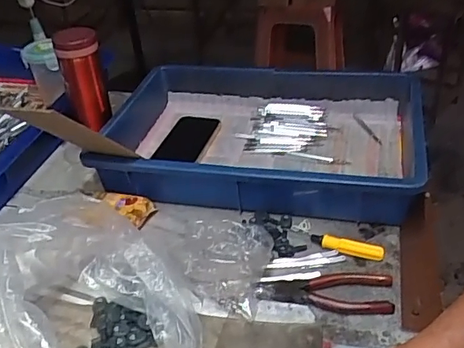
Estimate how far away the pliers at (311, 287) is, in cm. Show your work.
Opposite edges: (258, 285), (391, 285)
Real span across the view ≈ 14.1 cm
Apparent span = 391 − 258 = 133 px
Focal length ≈ 490 px
Depth = focal length × real span / apparent span = 490 × 14.1 / 133 = 51.9 cm
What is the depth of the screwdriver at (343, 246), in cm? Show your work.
Opposite edges: (310, 238), (384, 255)
Real span across the view ≈ 8.8 cm
Apparent span = √((384 − 310)² + (255 − 238)²) = 76 px
Depth = focal length × real span / apparent span = 490 × 8.8 / 76 = 56.7 cm
